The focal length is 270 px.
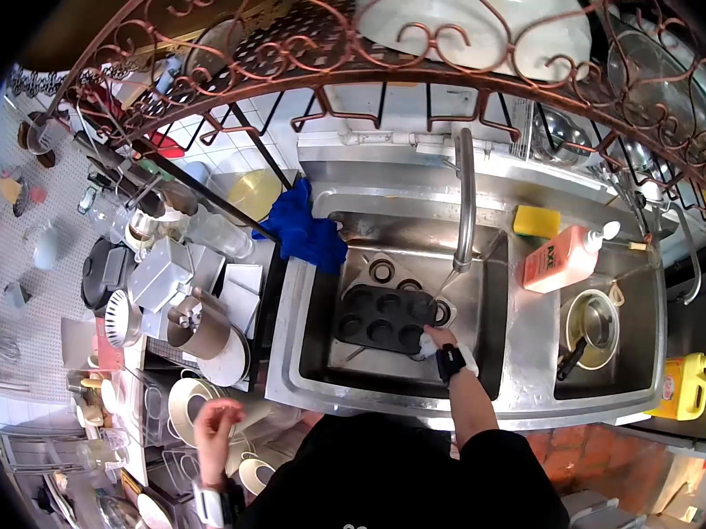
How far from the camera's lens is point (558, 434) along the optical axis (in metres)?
0.86

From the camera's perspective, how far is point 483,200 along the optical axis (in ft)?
2.00

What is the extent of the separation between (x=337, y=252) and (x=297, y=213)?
6.34 inches

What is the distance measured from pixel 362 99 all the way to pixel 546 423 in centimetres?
79.2

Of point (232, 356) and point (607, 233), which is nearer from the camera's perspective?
point (607, 233)

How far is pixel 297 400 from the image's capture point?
53.0cm

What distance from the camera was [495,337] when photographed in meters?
0.72

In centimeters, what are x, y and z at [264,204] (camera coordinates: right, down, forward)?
(-26.7, -18.1, 77.3)

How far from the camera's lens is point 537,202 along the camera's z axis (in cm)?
57.3

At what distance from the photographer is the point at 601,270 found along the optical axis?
0.71 metres

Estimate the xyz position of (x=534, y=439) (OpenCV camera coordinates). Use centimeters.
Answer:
(89.2, 86.6, 91.3)

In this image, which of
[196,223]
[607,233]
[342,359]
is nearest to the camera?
[607,233]

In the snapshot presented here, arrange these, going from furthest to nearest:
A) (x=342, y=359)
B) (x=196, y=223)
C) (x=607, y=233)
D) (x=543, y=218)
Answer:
(x=342, y=359), (x=196, y=223), (x=543, y=218), (x=607, y=233)

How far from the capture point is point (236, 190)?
0.74 meters

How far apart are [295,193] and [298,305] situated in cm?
27.9

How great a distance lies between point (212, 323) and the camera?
0.48m

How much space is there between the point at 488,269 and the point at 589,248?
1.441 ft

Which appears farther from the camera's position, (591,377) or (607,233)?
(591,377)

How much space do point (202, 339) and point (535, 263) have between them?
2.308 feet

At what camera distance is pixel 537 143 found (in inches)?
12.22

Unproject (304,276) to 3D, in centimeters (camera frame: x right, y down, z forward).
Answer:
(-11.5, 2.7, 63.0)

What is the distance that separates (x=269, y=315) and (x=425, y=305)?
1.331 feet
